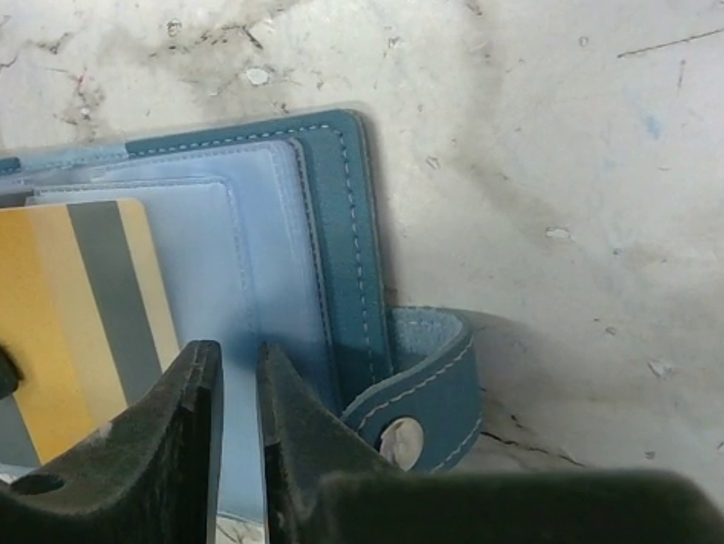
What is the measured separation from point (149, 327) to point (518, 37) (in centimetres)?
10.0

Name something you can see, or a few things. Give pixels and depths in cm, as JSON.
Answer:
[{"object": "marble table", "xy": [605, 101], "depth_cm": 11.1}, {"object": "card holder", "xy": [271, 262], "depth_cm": 13.8}]

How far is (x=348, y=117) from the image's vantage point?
127mm

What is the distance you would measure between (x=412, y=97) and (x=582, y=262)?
0.04 metres

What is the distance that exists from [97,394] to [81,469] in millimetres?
99

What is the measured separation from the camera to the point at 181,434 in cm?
9.3

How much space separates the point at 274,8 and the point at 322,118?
0.02 metres

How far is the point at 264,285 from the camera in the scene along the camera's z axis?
14.0 centimetres

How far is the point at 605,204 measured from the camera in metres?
0.12

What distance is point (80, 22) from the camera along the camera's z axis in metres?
0.15

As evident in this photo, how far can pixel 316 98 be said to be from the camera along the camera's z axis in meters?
0.13

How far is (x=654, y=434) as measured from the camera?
125 millimetres

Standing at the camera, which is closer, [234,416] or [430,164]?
[430,164]

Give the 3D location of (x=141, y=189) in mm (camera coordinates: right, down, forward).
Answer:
(-49, -18, 142)

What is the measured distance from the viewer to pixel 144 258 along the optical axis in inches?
5.76

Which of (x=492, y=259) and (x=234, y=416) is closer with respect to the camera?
(x=492, y=259)

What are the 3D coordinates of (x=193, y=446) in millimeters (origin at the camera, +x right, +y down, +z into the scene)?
(-26, 27, 100)

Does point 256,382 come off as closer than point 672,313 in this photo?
No
